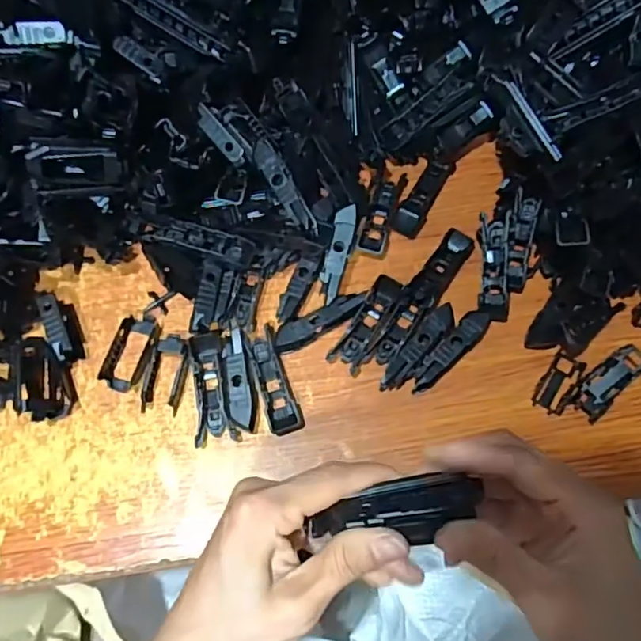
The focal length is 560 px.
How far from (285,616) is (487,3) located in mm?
367

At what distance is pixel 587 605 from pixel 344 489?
0.107 meters

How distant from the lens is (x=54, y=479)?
33.1cm

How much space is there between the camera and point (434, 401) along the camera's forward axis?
1.139 feet

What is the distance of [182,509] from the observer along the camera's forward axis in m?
0.326

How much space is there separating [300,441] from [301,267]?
109mm

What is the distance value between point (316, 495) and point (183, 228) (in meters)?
0.197

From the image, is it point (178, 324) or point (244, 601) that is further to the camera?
point (178, 324)

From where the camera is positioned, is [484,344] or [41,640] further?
[41,640]

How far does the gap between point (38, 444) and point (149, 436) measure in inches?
2.60

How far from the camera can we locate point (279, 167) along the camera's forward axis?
34.9 cm

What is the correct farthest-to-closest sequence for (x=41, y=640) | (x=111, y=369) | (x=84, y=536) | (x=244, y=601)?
(x=41, y=640) > (x=111, y=369) > (x=84, y=536) > (x=244, y=601)

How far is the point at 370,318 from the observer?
0.363m

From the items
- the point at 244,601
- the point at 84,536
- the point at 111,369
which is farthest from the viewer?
the point at 111,369

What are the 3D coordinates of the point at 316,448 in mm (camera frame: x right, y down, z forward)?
(-3, 77, 337)

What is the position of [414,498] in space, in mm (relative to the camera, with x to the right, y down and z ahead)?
(41, 78, 247)

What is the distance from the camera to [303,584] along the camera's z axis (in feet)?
0.768

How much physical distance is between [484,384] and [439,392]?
3.0 centimetres

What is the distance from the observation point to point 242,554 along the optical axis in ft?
0.766

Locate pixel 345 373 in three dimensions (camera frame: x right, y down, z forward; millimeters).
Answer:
(16, 34, 354)

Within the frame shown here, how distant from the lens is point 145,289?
375mm

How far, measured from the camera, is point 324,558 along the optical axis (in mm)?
238

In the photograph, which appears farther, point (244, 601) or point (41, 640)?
point (41, 640)
